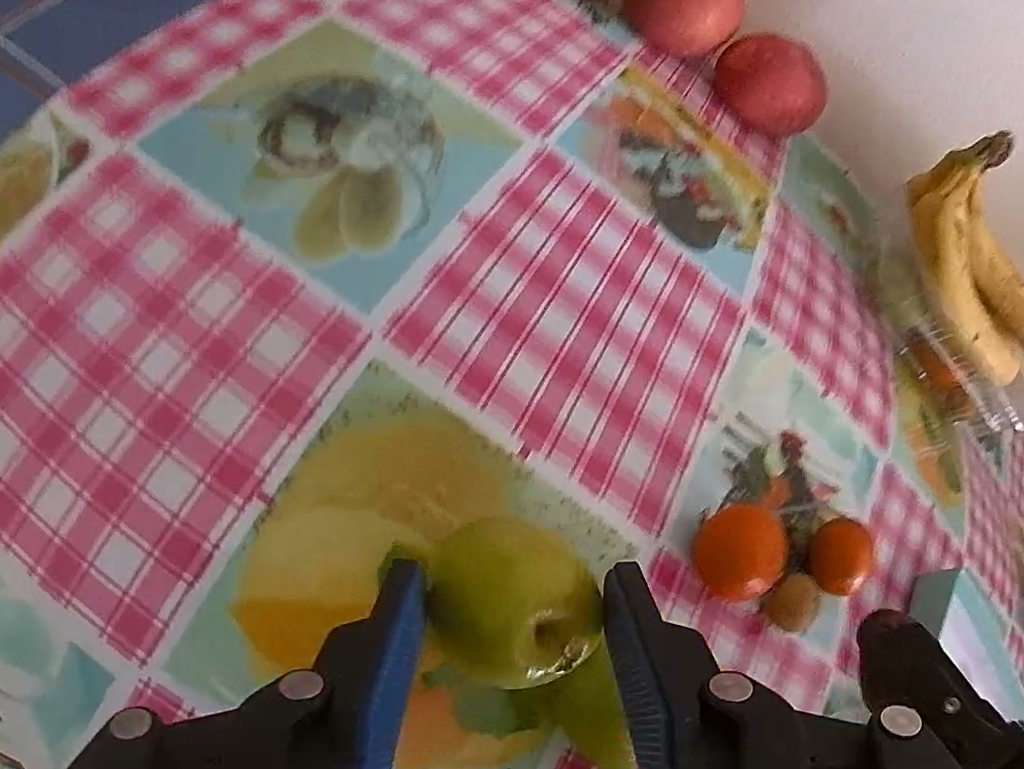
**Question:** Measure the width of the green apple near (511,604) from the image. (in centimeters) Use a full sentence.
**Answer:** The real-world width of the green apple near (511,604) is close to 3.3 cm.

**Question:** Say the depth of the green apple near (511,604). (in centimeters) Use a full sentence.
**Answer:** From where the picture was taken, the green apple near (511,604) is about 10.4 cm away.

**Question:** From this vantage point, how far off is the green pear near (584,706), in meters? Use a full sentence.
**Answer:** Relative to the camera, the green pear near (584,706) sits at a depth of 0.148 m.

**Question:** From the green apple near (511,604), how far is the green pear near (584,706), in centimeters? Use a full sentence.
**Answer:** As the crow flies, the green apple near (511,604) to the green pear near (584,706) is 6.7 cm.

